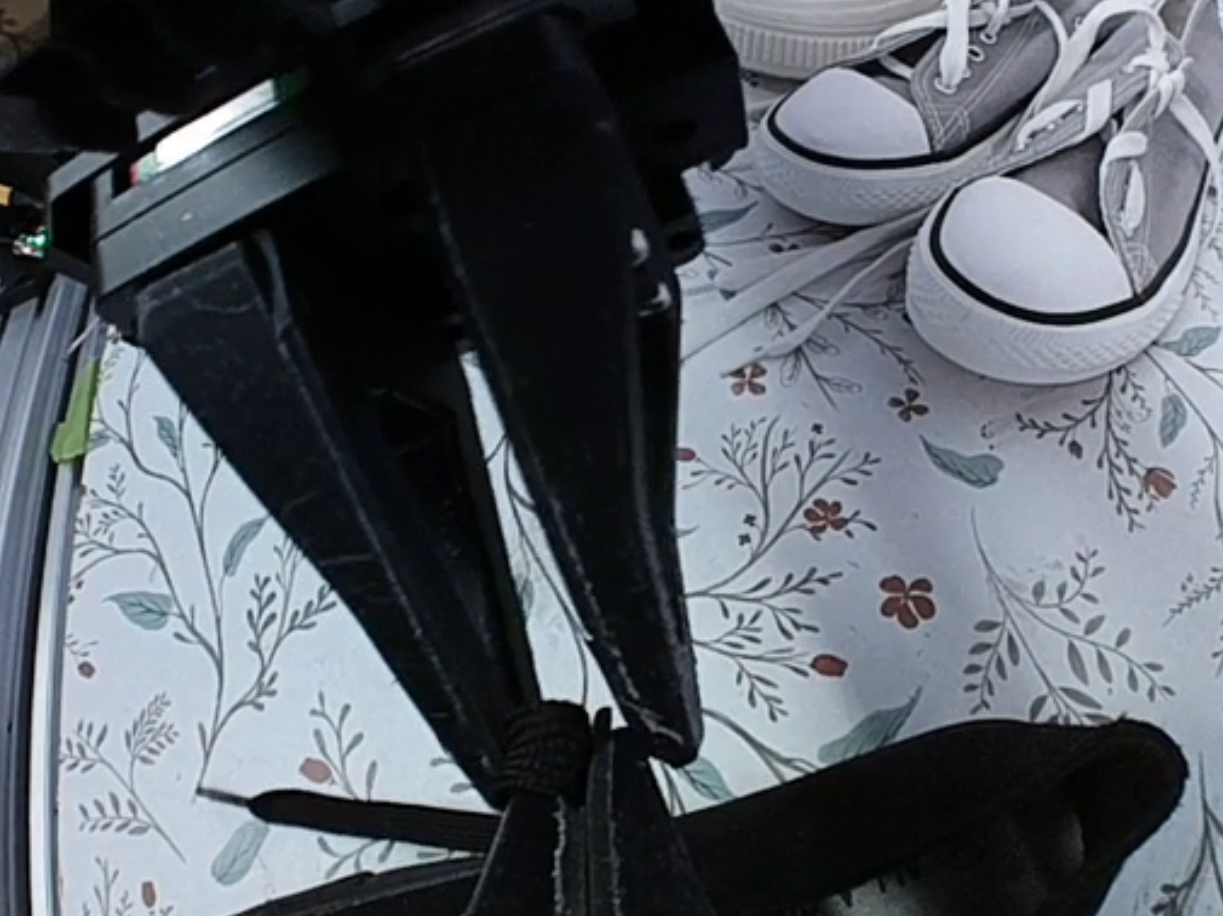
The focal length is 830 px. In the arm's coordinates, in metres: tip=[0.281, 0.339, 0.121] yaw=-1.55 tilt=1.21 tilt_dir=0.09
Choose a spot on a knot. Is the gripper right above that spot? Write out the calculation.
Knot: pixel (550, 737)
Spot straight below the gripper: (676, 867)
Gap right in the image: about -0.002 m
Gap up in the image: about 0.000 m
Image right, in the arm's axes = (cos(yaw), sin(yaw)) = (cos(-1.55), sin(-1.55)) = (0.021, -1.000)
Image up, in the arm's axes = (-sin(yaw), cos(yaw)) = (1.000, 0.021)
Move = gap right * image right + gap up * image up = -0.002 * (0.021, -1.000) + 0.000 * (1.000, 0.021) = (0.000, 0.002) m
Target = tip + move = (0.281, 0.339) + (0.000, 0.002) = (0.281, 0.341) m
Length of the move = sqrt(0.000^2 + 0.002^2) = 0.002 m
Lined up (within 0.02 m)? 0.002 < 0.02, so yes
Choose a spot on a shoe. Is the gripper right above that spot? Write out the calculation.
Shoe: pixel (873, 139)
Spot straight below the gripper: (676, 867)
Gap right in the image: about 0.099 m
Gap up in the image: about 0.222 m
Image right, in the arm's axes = (cos(yaw), sin(yaw)) = (cos(-1.55), sin(-1.55)) = (0.021, -1.000)
Image up, in the arm's axes = (-sin(yaw), cos(yaw)) = (1.000, 0.021)
Move = gap right * image right + gap up * image up = 0.099 * (0.021, -1.000) + 0.222 * (1.000, 0.021) = (0.224, -0.094) m
Target = tip + move = (0.281, 0.339) + (0.224, -0.094) = (0.505, 0.245) m
Length of the move = sqrt(0.224^2 + (-0.094)^2) = 0.243 m
Lined up (within 0.02 m)? 0.243 >= 0.02, so no
